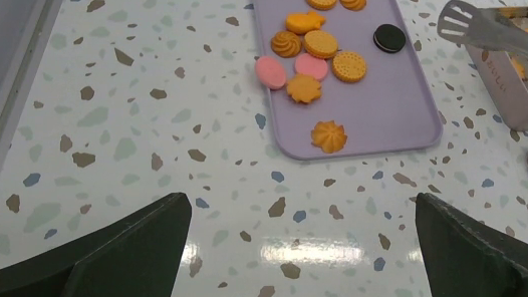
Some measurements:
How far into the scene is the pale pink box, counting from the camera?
54.0 cm

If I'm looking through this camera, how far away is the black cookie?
56.2 cm

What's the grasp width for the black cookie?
4.6 cm

